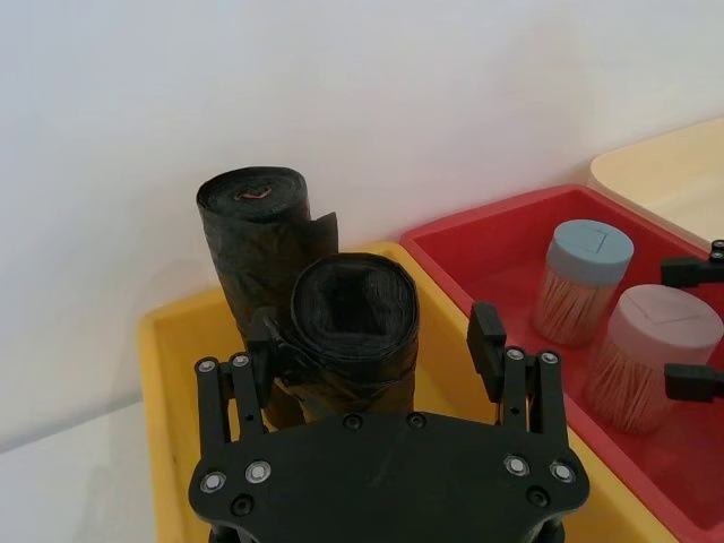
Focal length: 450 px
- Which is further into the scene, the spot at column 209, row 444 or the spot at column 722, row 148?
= spot at column 722, row 148
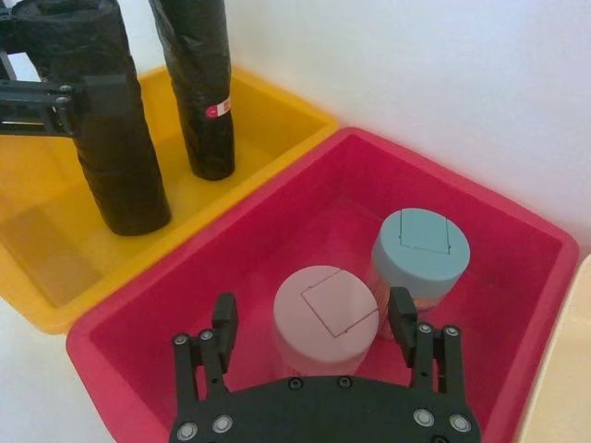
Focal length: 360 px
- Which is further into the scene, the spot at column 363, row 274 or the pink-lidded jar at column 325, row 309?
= spot at column 363, row 274
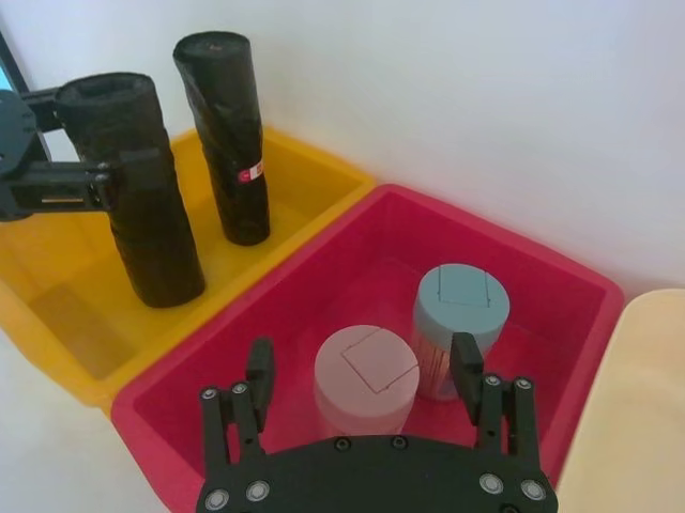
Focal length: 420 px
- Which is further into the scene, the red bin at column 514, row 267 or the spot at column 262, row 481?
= red bin at column 514, row 267
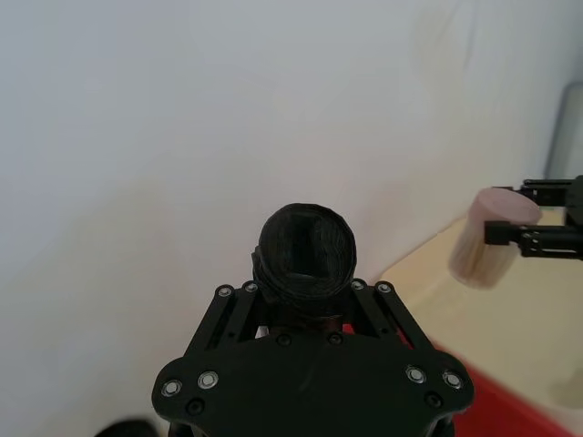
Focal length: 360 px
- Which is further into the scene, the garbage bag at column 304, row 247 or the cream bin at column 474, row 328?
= cream bin
